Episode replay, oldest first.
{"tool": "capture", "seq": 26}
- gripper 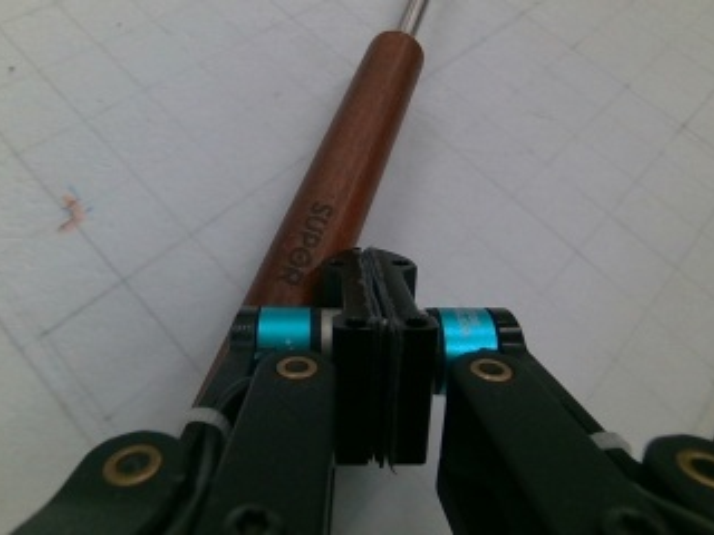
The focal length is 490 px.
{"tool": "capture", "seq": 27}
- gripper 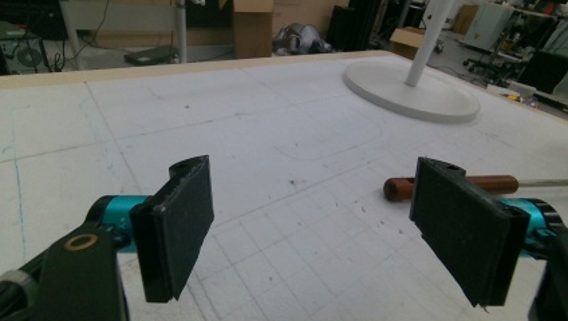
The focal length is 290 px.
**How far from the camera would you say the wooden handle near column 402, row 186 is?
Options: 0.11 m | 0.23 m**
0.23 m

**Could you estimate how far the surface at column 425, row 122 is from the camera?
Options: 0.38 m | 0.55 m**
0.38 m

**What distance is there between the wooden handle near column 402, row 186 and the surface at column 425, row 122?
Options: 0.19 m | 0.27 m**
0.19 m

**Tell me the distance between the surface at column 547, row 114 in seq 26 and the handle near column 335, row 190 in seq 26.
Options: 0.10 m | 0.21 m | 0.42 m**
0.10 m

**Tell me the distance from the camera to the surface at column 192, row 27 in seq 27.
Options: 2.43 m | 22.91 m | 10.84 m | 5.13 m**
2.43 m

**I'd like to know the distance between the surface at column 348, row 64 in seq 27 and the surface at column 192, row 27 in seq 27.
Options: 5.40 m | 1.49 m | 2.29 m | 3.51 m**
2.29 m

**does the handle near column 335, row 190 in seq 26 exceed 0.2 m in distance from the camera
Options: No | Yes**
No

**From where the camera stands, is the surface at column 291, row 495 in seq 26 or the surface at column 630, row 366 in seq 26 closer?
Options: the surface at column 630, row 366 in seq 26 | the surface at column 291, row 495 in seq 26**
the surface at column 291, row 495 in seq 26

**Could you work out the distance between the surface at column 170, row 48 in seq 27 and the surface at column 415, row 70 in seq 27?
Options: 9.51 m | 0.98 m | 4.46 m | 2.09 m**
2.09 m

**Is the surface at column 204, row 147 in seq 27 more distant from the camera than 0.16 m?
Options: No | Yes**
Yes

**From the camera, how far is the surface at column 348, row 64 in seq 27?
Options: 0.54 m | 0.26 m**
0.54 m

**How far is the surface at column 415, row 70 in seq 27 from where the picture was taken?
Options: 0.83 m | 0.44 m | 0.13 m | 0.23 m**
0.44 m

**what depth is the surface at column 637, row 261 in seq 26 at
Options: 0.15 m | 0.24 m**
0.15 m

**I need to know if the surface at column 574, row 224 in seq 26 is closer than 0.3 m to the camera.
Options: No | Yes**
Yes

